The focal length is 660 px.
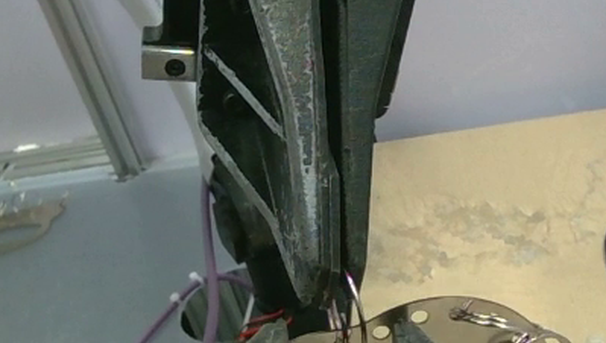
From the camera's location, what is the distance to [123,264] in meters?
0.668

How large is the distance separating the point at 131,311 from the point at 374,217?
0.793 feet

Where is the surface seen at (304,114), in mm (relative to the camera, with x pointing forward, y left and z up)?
(143, -1, 12)

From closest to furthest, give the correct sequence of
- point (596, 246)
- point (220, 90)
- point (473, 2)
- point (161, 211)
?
point (220, 90), point (596, 246), point (473, 2), point (161, 211)

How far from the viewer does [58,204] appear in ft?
2.641

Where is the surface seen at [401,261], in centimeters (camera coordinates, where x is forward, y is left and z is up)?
(57.6, -8.8, -8.0)

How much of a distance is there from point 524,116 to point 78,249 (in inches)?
20.28

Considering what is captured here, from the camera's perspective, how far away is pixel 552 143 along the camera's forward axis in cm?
67.4

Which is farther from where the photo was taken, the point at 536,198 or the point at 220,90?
the point at 536,198

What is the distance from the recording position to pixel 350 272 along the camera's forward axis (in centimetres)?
14.2

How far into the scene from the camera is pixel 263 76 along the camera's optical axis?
0.174 m

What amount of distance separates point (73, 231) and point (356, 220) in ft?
2.177

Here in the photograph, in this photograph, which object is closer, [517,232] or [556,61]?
[517,232]

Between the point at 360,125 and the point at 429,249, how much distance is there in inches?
17.87

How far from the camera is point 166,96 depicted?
2.607 ft

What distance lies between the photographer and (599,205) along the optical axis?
57.2 centimetres

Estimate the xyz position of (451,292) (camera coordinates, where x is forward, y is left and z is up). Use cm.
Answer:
(52.9, -12.2, -9.8)

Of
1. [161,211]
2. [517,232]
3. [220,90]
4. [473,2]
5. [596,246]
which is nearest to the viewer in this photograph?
[220,90]

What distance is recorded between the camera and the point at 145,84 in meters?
0.791

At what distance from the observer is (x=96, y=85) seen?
2.551ft

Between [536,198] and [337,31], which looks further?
[536,198]

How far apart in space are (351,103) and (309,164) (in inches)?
0.69

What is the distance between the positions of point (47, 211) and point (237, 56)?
68.1 centimetres
